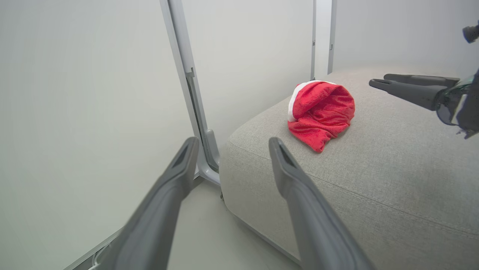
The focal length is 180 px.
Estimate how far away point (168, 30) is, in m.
0.57
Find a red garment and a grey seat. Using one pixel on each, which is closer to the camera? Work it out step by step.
Red garment: pixel (322, 102), depth ≈ 38.2 cm
Grey seat: pixel (393, 173), depth ≈ 28.0 cm
Compare the depths: 28.0 < 38.2
Closer to the camera: grey seat
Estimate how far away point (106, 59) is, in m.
0.47
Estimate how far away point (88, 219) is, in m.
0.51
